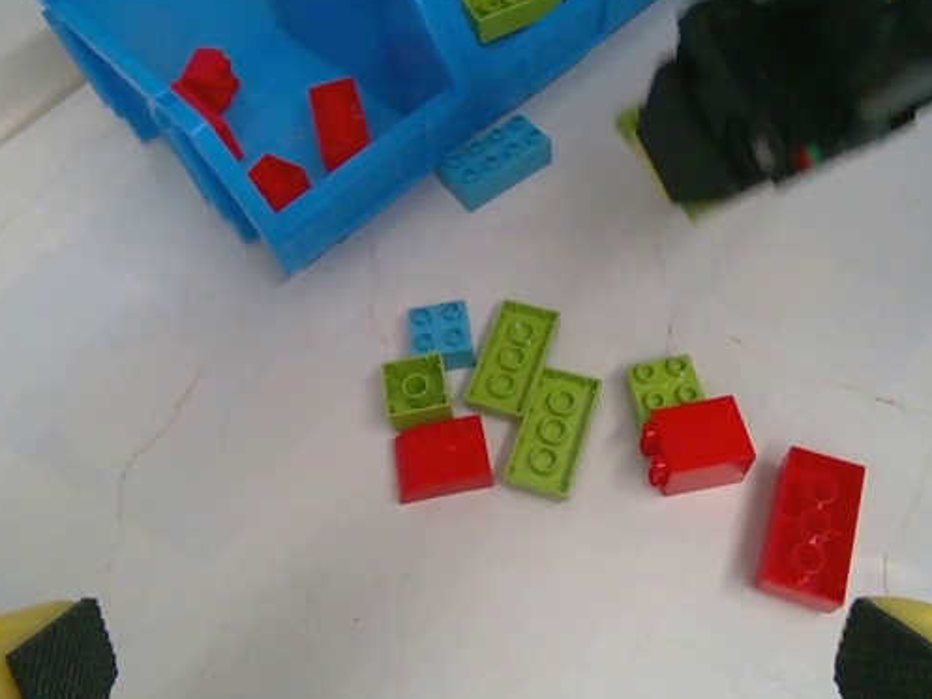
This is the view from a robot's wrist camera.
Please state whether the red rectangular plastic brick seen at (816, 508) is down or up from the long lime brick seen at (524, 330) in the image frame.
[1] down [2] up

[1]

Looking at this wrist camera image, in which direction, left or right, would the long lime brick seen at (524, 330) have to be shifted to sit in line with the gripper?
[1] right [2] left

[2]

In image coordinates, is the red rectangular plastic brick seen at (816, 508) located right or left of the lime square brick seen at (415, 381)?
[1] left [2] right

[2]

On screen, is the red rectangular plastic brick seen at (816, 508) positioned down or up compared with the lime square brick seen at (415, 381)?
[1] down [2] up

[1]

